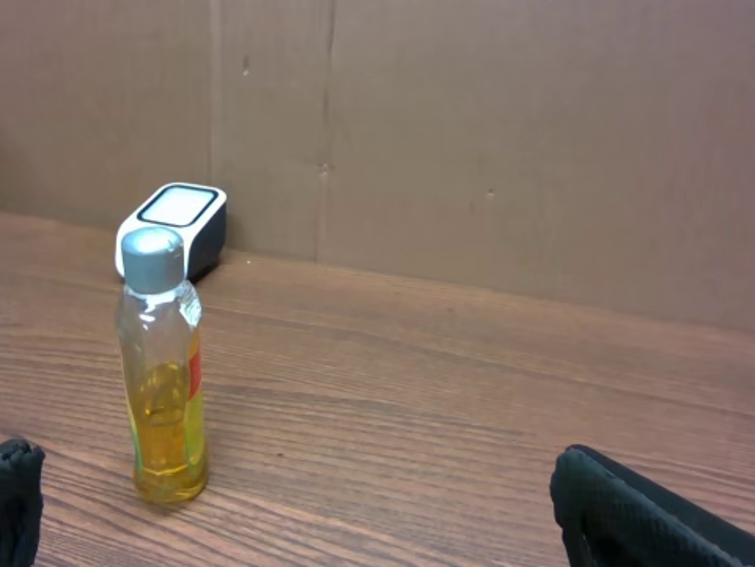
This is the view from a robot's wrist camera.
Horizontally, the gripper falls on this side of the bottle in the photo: right
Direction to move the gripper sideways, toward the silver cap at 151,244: left.
